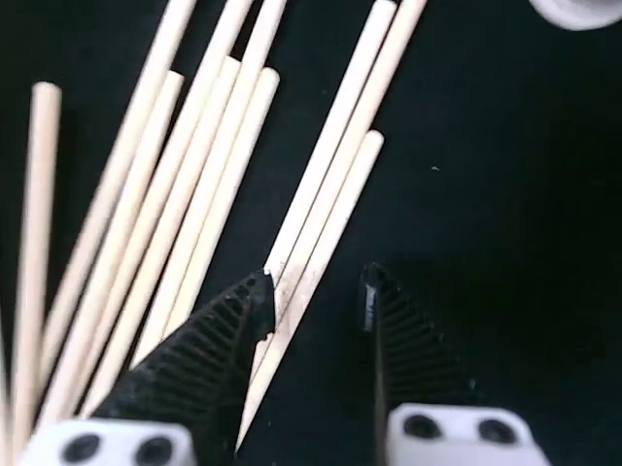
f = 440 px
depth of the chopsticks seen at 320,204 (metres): 0.132
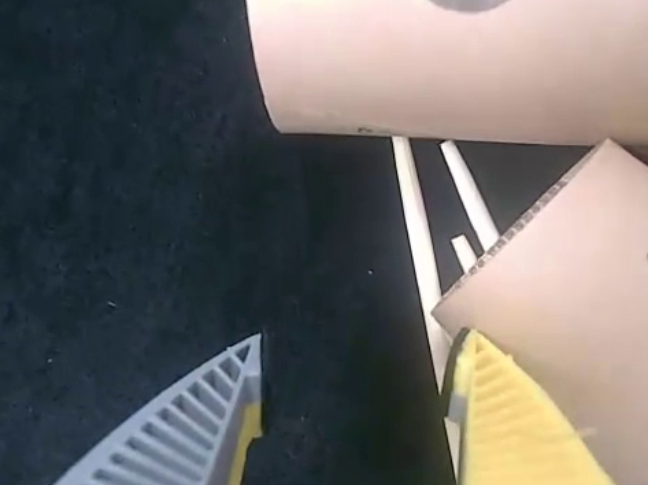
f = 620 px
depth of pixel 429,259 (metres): 0.165
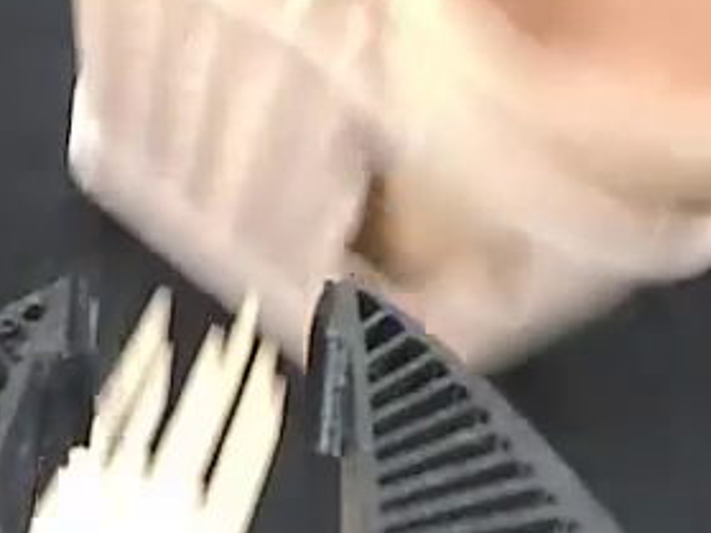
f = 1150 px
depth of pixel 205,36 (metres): 0.251
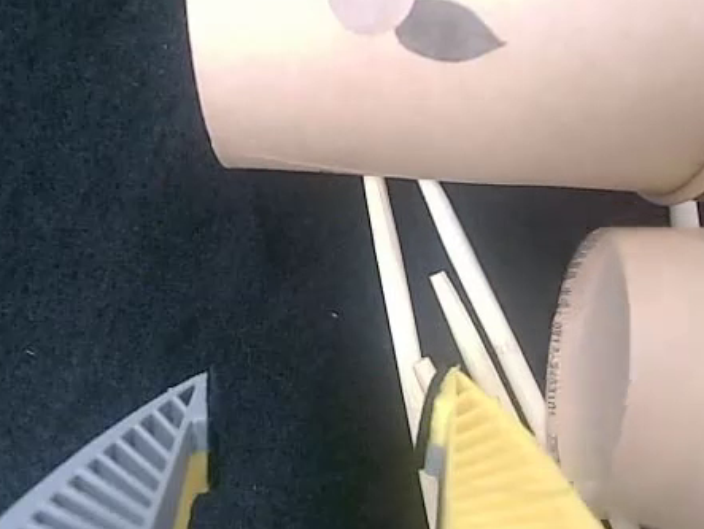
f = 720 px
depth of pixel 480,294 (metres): 0.166
